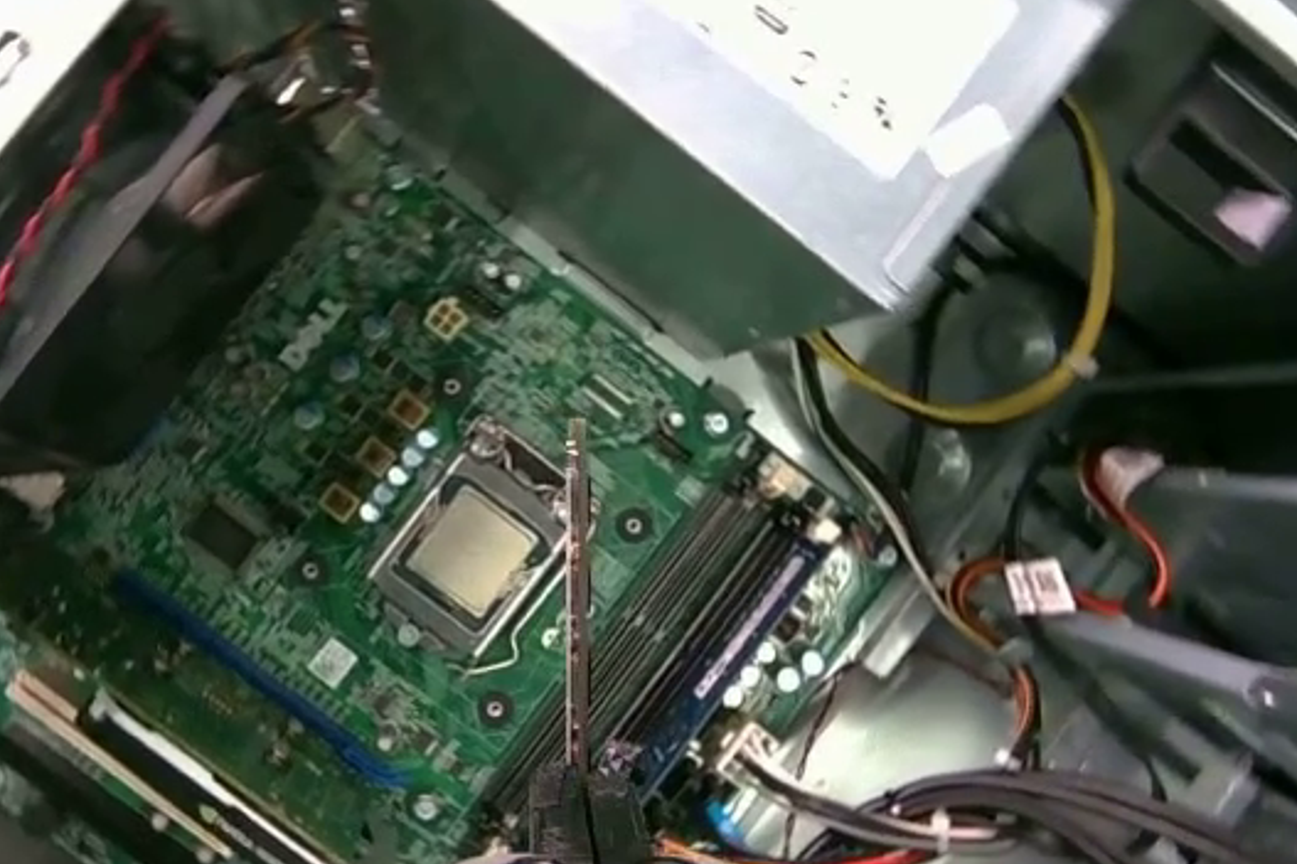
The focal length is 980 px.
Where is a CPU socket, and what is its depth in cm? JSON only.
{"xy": [468, 562], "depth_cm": 31.4}
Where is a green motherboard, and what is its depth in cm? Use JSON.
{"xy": [306, 592], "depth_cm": 31.7}
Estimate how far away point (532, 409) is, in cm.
32.0
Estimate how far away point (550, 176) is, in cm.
25.8
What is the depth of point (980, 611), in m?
0.316
